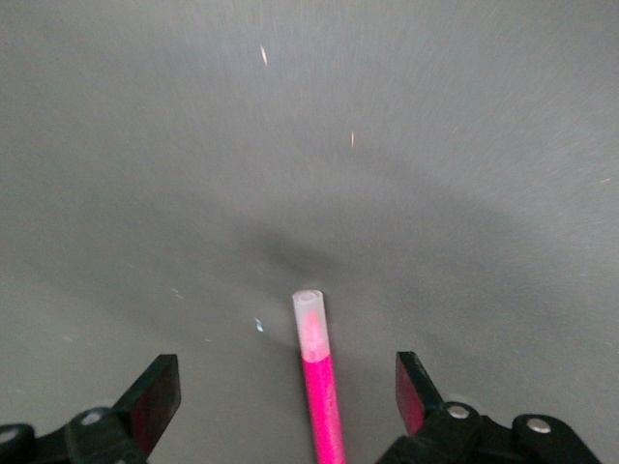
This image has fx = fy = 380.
the surface at (193, 121)–the pink marker at (319, 382) distance (centimetres):
15
more distant: the surface at (533, 231) or the surface at (16, 294):
surface at (16, 294)
spatial distance the surface at (533, 231) to the surface at (217, 449) (centimetres):
23
the pink marker at (319, 382) camera depth (centimetres):
20
